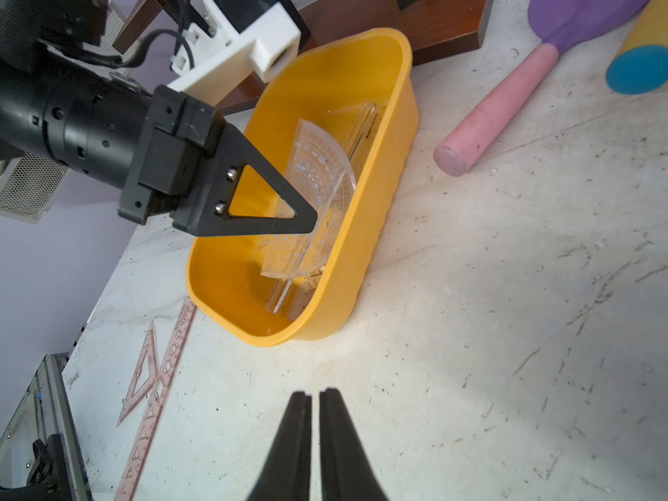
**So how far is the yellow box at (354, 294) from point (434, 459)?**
I'd say 102 mm.

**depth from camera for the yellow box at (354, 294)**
Depth: 213 mm.

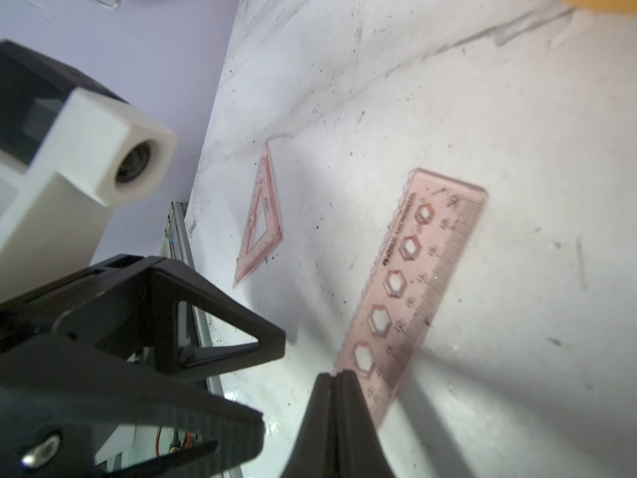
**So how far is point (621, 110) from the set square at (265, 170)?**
I'd say 198 mm.

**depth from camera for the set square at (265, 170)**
Depth: 220 mm.

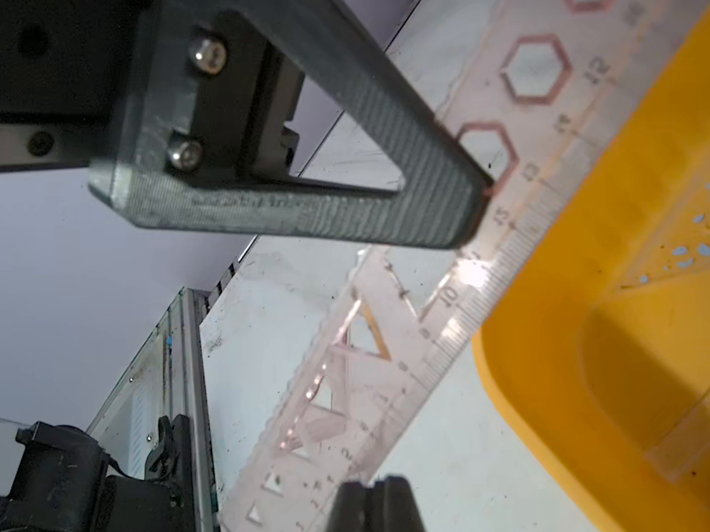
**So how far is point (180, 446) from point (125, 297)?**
I'd say 276 mm.

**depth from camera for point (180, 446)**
Depth: 476 mm.

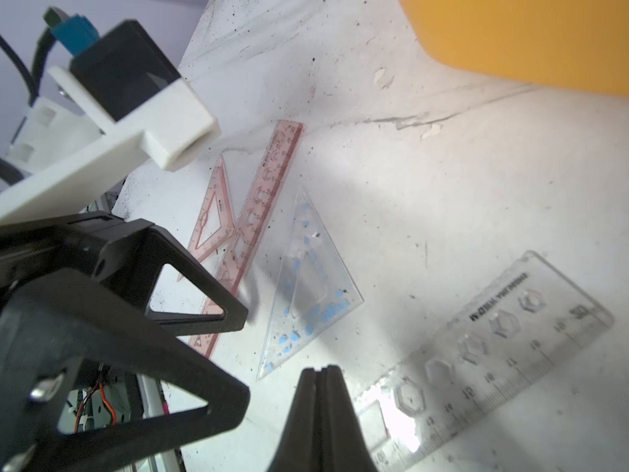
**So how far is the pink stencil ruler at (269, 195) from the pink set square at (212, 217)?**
I'd say 74 mm.

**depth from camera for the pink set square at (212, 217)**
Depth: 247 mm.

